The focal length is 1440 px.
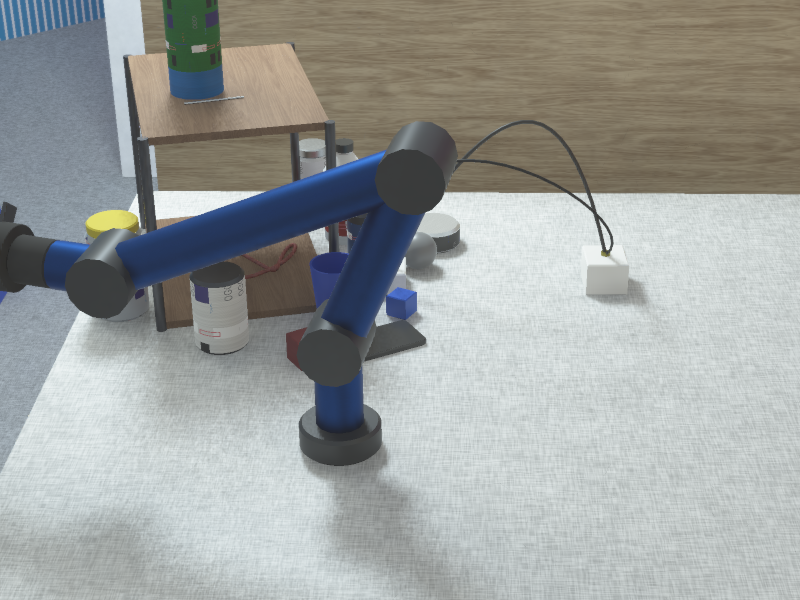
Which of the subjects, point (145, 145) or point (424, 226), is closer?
point (145, 145)

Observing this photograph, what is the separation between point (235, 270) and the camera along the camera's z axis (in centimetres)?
194.3

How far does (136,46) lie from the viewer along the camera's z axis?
160.56 inches

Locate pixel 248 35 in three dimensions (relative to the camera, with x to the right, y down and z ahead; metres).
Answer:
(-0.266, -0.465, 2.535)

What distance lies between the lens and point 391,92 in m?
2.58

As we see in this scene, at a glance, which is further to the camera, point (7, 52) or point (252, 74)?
point (7, 52)

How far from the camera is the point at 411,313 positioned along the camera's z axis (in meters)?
2.05

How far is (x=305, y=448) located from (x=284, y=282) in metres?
0.45

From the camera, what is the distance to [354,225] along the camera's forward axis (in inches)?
85.01

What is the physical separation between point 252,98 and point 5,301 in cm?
176.8

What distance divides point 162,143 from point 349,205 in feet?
1.41

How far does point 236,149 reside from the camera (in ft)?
8.65

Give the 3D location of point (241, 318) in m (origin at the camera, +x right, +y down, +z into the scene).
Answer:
(-0.214, 0.025, 1.950)

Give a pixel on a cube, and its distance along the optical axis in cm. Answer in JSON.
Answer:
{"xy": [401, 303], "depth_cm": 203.3}

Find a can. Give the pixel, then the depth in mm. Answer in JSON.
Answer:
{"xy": [219, 308], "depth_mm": 1924}

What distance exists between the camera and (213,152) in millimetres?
2642

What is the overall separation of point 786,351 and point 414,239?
22.20 inches

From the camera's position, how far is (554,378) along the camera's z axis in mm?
1899

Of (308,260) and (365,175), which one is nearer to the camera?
(365,175)
